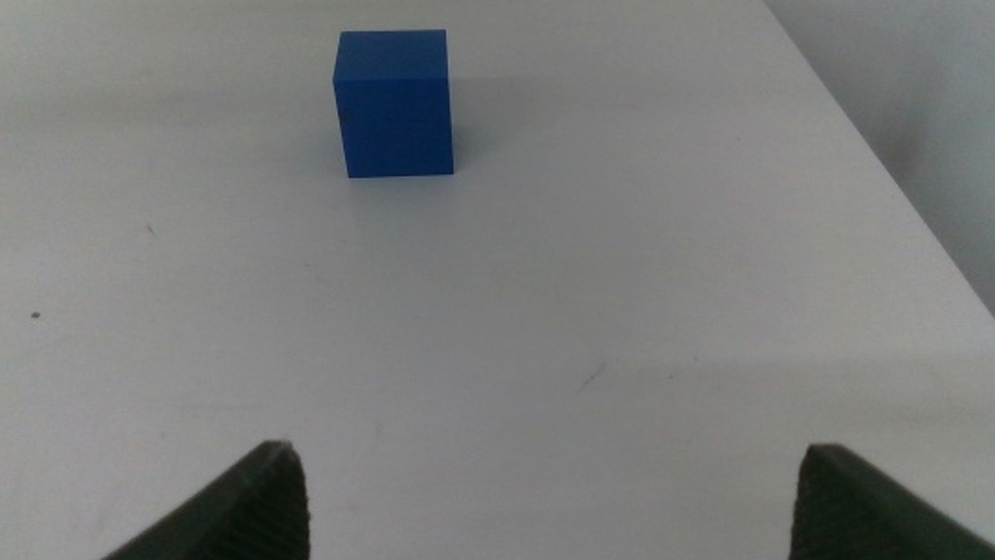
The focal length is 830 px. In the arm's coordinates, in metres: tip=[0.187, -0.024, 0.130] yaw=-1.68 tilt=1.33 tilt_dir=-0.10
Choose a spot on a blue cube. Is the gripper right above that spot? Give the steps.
Blue cube: pixel (390, 63)
Where the gripper would land: below the image
Error right in the image ~ -0.063 m
Error up in the image ~ 0.287 m
Image right, in the arm's axes = (cos(yaw), sin(yaw)) = (cos(-1.68), sin(-1.68)) = (-0.109, -0.994)
Image up, in the arm's axes = (-sin(yaw), cos(yaw)) = (0.994, -0.109)
Move = error right * image right + error up * image up = -0.063 * (-0.109, -0.994) + 0.287 * (0.994, -0.109) = (0.292, 0.031) m
Target = tip + move = (0.187, -0.024) + (0.292, 0.031) = (0.479, 0.007) m
Length of the move = sqrt(0.292**2 + 0.031**2) = 0.294 m
Lined up (within 0.02 m)? 0.294 >= 0.02, so no
